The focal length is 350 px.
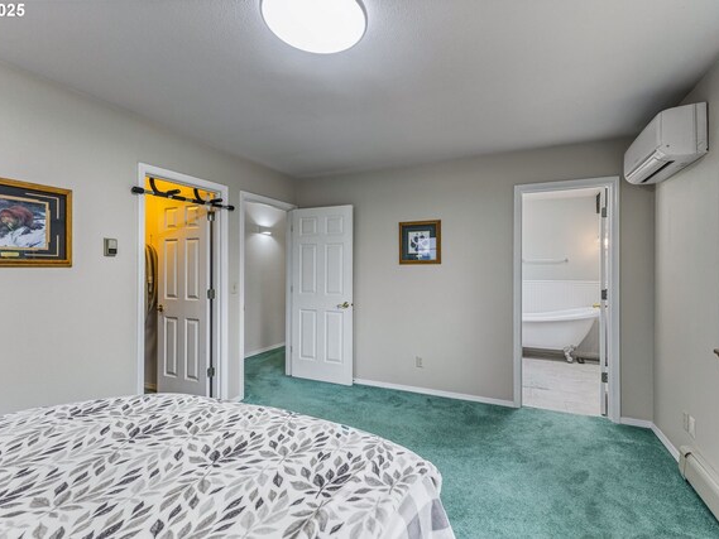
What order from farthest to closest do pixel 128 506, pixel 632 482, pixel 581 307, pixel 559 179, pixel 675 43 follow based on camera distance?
pixel 581 307
pixel 559 179
pixel 632 482
pixel 675 43
pixel 128 506

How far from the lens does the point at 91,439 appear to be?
1.13m

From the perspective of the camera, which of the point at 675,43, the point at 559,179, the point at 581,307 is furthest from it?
the point at 581,307

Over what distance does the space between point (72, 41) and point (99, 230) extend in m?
1.09

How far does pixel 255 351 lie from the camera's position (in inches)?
211

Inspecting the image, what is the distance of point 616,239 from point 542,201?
9.73 ft

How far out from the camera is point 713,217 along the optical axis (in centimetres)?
186

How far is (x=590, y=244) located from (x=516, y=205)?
9.74 ft

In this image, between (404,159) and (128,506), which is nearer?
(128,506)

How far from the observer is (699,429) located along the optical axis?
199cm

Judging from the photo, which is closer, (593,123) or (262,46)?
(262,46)

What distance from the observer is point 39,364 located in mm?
2066

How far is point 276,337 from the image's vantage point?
5.81 m

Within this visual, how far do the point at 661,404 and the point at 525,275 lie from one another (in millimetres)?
3406

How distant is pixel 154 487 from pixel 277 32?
5.74ft

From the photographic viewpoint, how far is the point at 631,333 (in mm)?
2804

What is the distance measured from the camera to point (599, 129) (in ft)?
8.76

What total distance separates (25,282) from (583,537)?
10.5 feet

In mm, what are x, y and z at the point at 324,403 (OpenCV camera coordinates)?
(-336, 1301, 3397)

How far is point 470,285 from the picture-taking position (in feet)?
11.3

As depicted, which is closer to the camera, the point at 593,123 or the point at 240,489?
the point at 240,489

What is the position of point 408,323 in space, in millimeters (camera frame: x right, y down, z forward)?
(539, 586, 3739)

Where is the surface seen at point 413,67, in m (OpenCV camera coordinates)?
(0.31, -1.12, 1.92)
